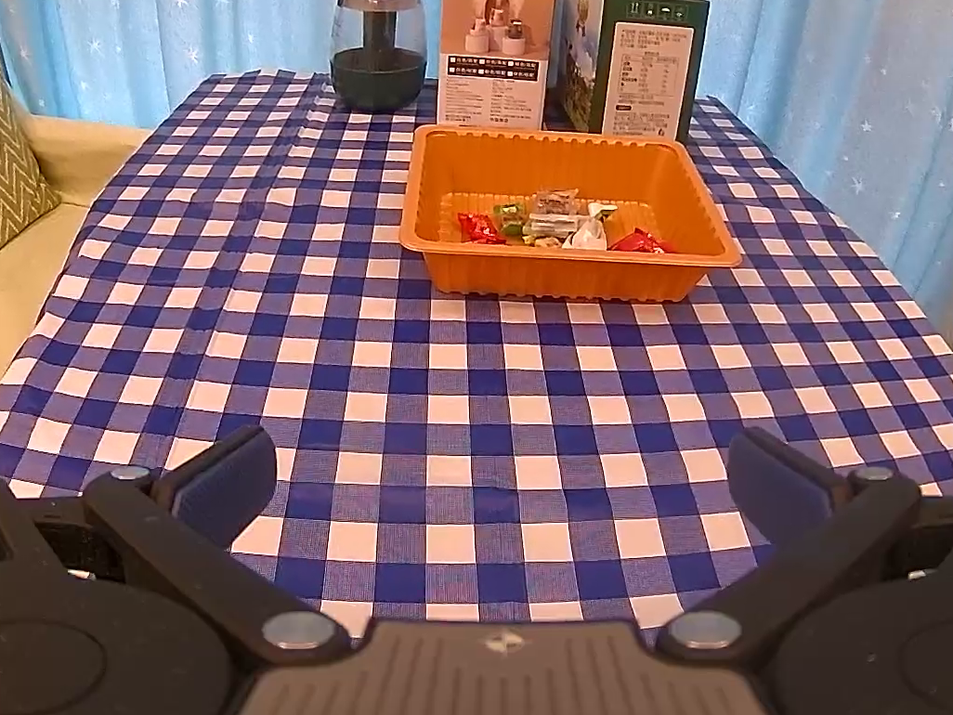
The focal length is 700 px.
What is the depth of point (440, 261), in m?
0.55
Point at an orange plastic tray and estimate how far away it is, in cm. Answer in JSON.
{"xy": [462, 168], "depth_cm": 69.4}
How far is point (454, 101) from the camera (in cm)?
85.1
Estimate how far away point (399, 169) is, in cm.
74.9
